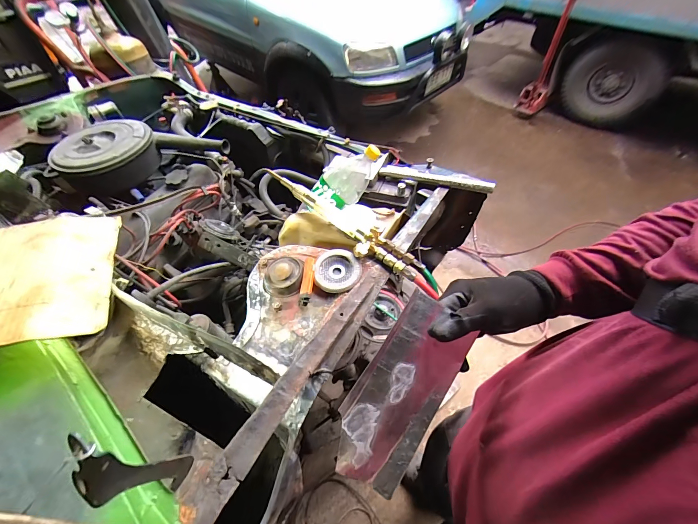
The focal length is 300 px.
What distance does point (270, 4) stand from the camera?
2041 millimetres

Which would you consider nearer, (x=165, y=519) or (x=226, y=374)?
(x=165, y=519)

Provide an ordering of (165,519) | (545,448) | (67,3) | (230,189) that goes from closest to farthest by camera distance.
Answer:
(545,448), (165,519), (230,189), (67,3)

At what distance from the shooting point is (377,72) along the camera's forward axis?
2.350m

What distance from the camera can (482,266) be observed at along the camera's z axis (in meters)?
1.997

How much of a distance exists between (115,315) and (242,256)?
10.73 inches

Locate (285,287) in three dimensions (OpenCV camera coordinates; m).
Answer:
(-0.104, 0.043, 0.501)

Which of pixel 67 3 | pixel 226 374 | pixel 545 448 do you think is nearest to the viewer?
pixel 545 448

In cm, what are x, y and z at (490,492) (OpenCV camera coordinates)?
(14.9, 24.2, 32.0)

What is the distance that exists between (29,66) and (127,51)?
0.579 meters

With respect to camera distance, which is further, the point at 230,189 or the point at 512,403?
the point at 230,189

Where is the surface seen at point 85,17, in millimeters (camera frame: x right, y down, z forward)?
(-1203, -1119, 1390)

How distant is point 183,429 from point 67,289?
249 mm

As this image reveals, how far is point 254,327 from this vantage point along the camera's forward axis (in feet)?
1.635

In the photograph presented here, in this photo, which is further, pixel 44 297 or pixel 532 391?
pixel 44 297

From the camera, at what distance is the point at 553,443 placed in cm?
25.8

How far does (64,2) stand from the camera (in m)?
1.341

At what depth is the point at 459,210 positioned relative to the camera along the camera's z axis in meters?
0.805

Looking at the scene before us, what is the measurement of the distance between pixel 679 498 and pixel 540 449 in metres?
0.106

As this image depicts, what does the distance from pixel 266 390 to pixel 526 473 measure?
0.325 metres

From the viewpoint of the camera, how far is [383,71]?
237.2cm

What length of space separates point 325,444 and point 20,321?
1127 mm

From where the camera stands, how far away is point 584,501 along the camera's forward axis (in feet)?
0.729
